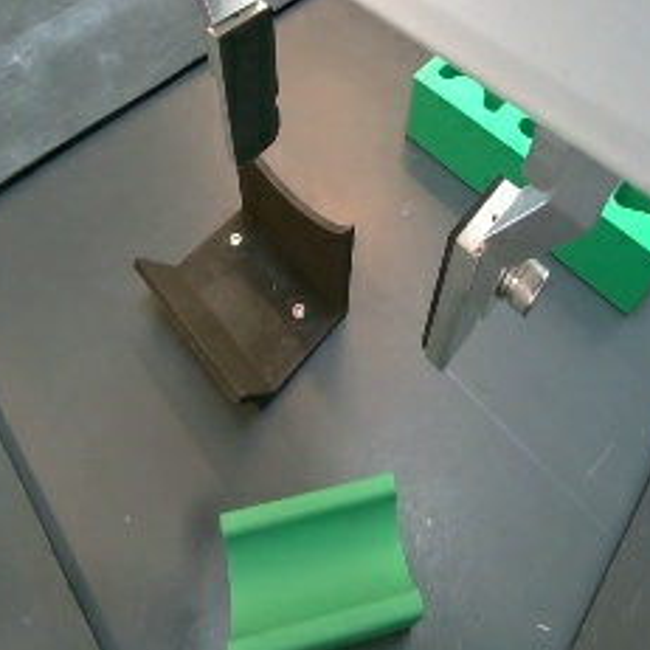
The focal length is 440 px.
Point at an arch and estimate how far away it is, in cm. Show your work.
Location: (319, 572)
Endpoints: (232, 593), (405, 551)
Span in pixels = √((405 - 232)² + (593 - 551)²) = 178 px
Actual span ≈ 9.9 cm
Depth = focal length × actual span / span in pixels = 440 × 9.9 / 178 = 24.5 cm
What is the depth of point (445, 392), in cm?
31.6
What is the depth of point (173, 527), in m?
0.275
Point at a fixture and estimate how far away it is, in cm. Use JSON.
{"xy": [249, 296], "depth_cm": 34.2}
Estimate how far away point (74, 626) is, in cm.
23.7
